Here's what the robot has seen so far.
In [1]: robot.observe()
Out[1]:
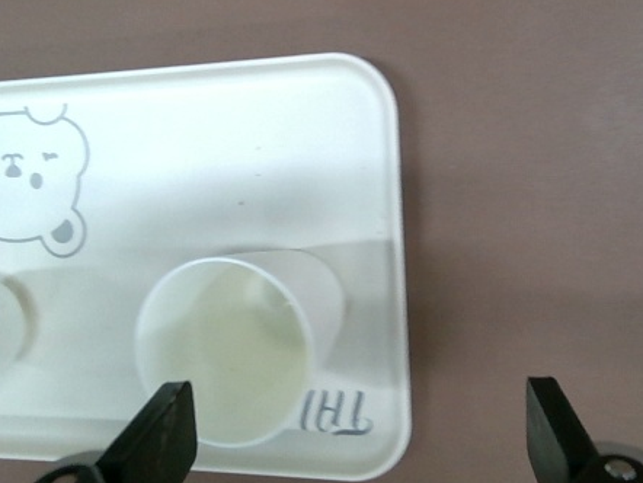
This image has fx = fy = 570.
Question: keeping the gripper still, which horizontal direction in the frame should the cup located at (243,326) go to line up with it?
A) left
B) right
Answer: B

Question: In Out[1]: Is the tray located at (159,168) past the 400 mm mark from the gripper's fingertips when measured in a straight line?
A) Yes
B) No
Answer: B

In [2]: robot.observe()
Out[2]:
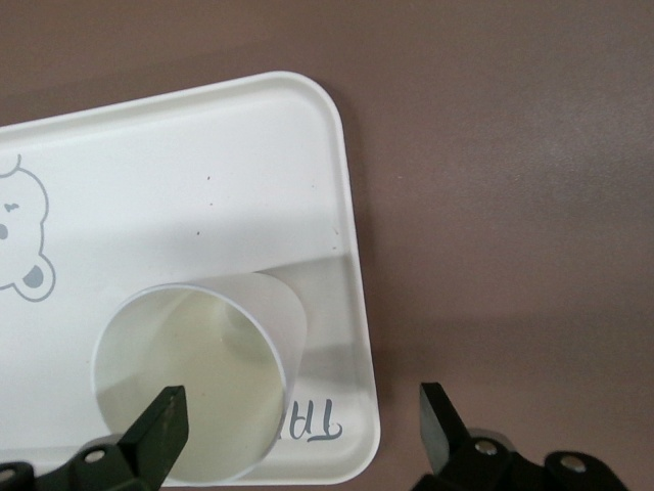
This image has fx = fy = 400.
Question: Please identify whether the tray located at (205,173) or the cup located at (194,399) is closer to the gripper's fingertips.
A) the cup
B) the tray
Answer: A

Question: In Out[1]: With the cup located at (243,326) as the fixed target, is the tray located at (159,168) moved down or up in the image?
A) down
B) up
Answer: A

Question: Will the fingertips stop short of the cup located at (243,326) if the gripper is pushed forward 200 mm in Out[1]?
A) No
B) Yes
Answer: A

